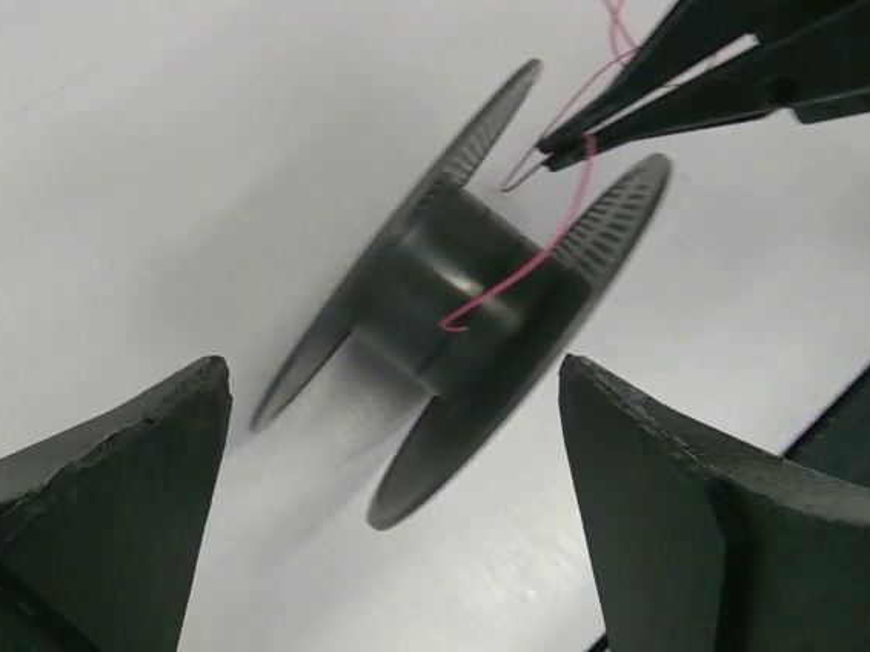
### How much approach distance remains between the fingertips and the black two-flanged spool? Report lengths in centimeters. Roughly is fine. Digits only.
9

### Gripper needs to go left or right to reach the black two-flanged spool?
right

